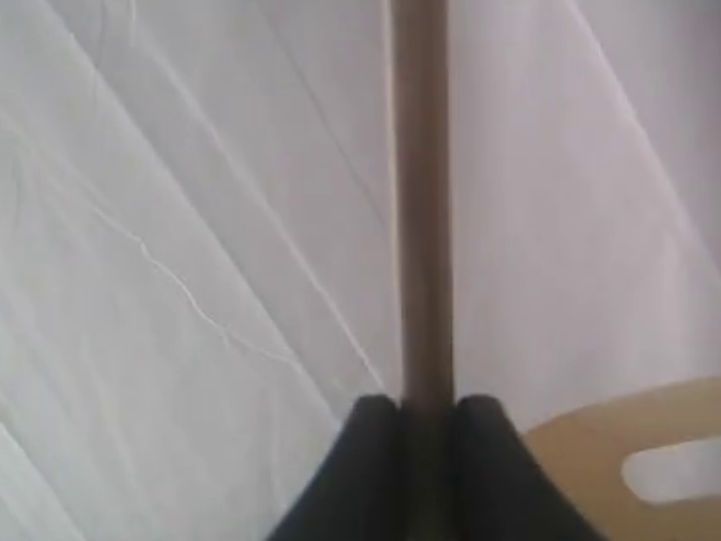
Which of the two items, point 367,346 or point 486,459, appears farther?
point 367,346

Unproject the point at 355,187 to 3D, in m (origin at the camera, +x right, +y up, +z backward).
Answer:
(-0.003, 0.044, -0.452)

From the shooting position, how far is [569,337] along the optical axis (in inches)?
17.47

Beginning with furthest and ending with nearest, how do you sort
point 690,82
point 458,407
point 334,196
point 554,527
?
1. point 334,196
2. point 690,82
3. point 458,407
4. point 554,527

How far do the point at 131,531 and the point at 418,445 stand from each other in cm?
60.6

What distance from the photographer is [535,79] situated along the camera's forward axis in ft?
1.251

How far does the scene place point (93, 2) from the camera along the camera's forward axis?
45.6 centimetres

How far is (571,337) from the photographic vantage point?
0.443m

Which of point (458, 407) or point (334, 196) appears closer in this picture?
point (458, 407)

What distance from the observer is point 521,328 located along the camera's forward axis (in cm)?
45.4

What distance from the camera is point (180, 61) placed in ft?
1.493

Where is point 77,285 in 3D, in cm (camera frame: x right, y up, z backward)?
(-17.9, -0.9, -56.4)

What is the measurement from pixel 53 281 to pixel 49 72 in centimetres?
14.4

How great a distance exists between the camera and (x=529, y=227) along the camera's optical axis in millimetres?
423

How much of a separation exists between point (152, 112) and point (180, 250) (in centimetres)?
8.6

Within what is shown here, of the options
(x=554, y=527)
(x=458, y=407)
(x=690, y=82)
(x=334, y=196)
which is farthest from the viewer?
(x=334, y=196)

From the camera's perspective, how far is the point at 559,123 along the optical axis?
38.8 cm

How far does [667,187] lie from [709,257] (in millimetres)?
39

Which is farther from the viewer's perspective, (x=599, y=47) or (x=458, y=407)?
(x=599, y=47)

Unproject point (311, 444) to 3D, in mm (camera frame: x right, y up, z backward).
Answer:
(-31, -110, -557)

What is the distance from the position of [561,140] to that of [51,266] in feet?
1.116

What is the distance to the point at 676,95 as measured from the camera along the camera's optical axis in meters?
0.360

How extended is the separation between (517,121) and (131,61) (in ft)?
0.698
